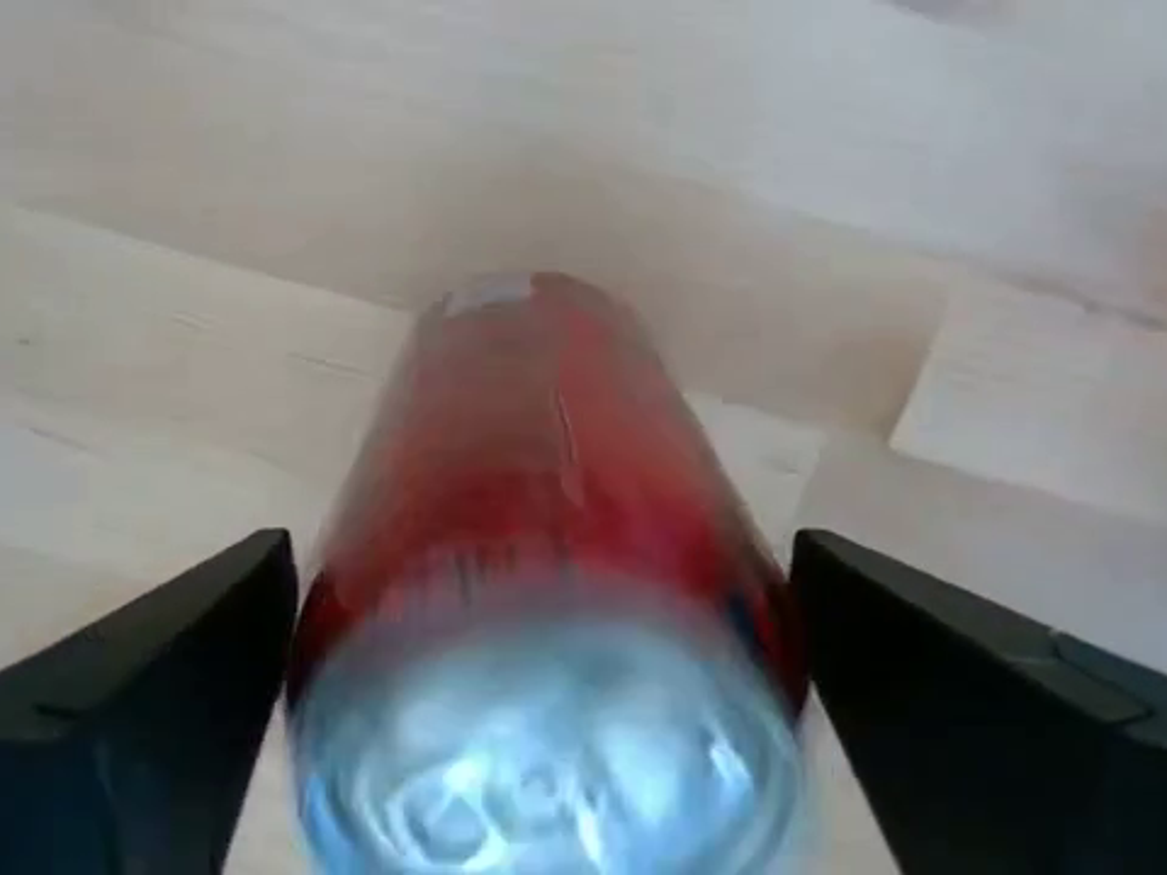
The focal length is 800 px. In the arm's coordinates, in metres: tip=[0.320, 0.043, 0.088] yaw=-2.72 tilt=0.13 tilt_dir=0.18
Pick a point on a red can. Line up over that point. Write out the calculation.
Red can: at (543, 463)
Where the gripper would land: (559, 574)
Offset right in the picture ≈ -0.002 m
Offset up in the picture ≈ 0.016 m
Picture right, in the arm's axes = (cos(yaw), sin(yaw)) = (cos(-2.72), sin(-2.72)) = (-0.912, -0.409)
Picture up, in the arm's axes = (-sin(yaw), cos(yaw)) = (0.409, -0.912)
Move = offset right × picture right + offset up × picture up = -0.002 × (-0.912, -0.409) + 0.016 × (0.409, -0.912) = (0.008, -0.014) m
Goal = tip + move = (0.320, 0.043) + (0.008, -0.014) = (0.328, 0.029) m
Length of the move = √(0.008² + (-0.014)²) = 0.016 m
Lined up already (within 0.02 m)? 0.016 < 0.02, so yes
